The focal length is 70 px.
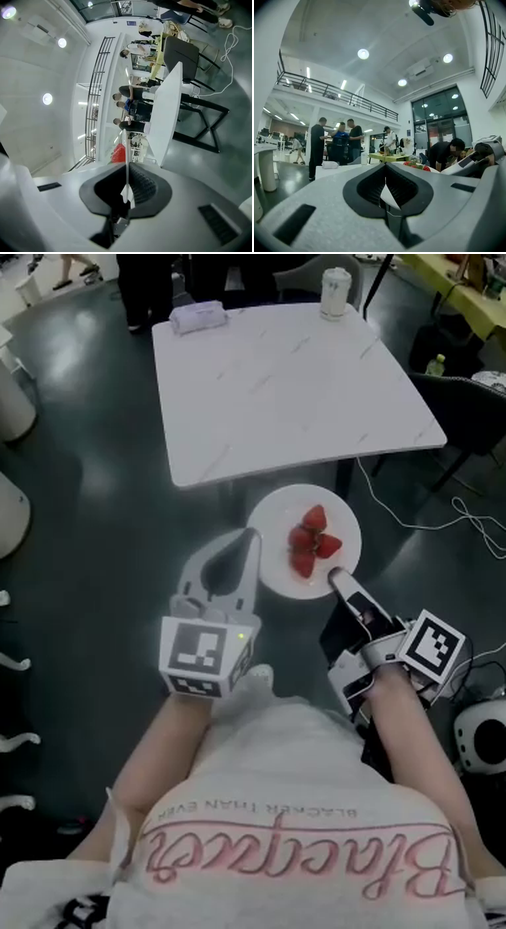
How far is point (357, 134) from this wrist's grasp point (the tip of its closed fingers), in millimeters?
2012

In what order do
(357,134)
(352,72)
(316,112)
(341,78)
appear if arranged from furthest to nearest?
(341,78) → (352,72) → (316,112) → (357,134)

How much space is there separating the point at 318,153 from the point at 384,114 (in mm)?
4630

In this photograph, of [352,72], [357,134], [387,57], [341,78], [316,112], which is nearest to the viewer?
[357,134]

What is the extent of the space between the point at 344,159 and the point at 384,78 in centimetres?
537.6

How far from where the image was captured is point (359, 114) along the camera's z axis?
3831 mm

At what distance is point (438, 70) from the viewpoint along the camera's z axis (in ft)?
10.52

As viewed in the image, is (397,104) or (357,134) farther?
(397,104)

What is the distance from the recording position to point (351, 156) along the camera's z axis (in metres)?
1.82

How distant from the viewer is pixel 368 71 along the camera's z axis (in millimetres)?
4098

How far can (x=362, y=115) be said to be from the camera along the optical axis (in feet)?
12.96

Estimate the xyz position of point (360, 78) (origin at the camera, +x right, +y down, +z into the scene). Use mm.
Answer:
(-1338, -3183, 4384)

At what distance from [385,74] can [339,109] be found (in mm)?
3742

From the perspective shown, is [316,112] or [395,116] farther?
[395,116]

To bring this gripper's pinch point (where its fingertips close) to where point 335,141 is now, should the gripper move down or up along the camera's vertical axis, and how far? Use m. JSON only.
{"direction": "down", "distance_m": 0.259}

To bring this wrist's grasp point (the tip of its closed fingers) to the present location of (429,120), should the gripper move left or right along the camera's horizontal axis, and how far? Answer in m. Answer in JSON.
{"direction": "right", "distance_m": 3.318}

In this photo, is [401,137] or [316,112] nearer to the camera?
[316,112]

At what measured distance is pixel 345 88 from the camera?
565.8cm

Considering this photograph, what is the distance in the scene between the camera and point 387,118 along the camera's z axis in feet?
16.58

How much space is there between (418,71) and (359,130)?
4.32 meters

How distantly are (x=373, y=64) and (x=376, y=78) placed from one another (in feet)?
3.42

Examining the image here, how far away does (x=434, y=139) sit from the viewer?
3980mm

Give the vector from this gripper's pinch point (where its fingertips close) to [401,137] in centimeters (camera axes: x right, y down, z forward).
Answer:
(163.9, 84.3, 547.0)

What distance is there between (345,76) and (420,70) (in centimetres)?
490.3

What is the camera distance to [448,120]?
3.54m

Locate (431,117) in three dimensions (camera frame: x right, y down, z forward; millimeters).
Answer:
(3481, -592, 4426)

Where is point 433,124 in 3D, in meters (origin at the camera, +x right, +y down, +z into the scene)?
(3.490, -0.117, 4.242)
